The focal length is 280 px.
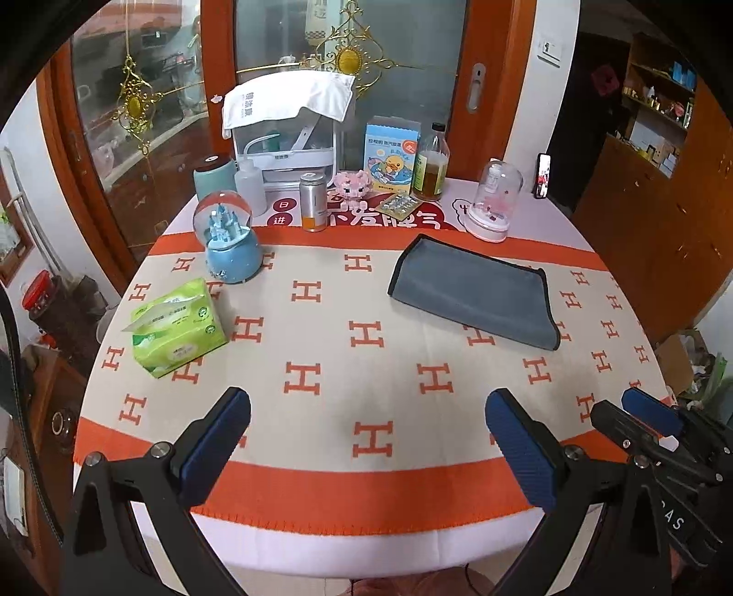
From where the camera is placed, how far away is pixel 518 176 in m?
0.470

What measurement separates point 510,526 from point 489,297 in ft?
1.175

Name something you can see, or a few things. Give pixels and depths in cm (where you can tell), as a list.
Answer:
- green tissue pack (177, 328): 31.4 cm
- can (314, 202): 49.8 cm
- grey towel (477, 294): 45.0 cm
- blue snow globe (229, 239): 40.1 cm
- pink glass dome (493, 202)

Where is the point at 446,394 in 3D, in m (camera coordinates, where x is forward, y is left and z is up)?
(0.349, -0.109, -0.110)

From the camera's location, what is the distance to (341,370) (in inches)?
14.34

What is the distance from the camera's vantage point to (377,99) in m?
0.629

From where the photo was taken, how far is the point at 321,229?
54.8cm

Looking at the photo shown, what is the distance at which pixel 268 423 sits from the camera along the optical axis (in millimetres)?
311

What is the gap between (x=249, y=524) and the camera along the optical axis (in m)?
0.229

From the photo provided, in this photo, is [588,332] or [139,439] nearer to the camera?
[139,439]

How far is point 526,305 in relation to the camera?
1.451ft

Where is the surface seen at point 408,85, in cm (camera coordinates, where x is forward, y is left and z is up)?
(59.2, -12.4, 62.2)

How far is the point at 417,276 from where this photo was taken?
0.450 metres

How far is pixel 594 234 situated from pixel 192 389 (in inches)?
101.61

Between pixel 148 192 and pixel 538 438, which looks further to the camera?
pixel 148 192

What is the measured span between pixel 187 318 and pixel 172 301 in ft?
0.136

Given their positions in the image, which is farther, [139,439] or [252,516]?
[139,439]

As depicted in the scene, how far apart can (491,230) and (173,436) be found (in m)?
0.674
